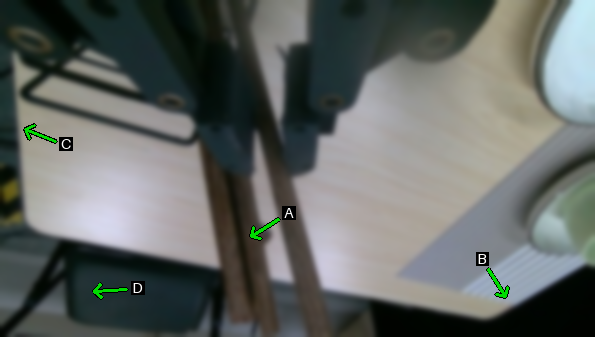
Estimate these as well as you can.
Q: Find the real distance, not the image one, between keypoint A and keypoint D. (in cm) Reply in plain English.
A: approx 95.0cm
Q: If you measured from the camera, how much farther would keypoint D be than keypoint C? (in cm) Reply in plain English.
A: by 54.1cm
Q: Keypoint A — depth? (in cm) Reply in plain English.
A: 9.7cm, roughly.
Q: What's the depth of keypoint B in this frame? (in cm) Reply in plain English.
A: 56.5cm.
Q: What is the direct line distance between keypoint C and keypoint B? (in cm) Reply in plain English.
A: Close to 75.1cm.
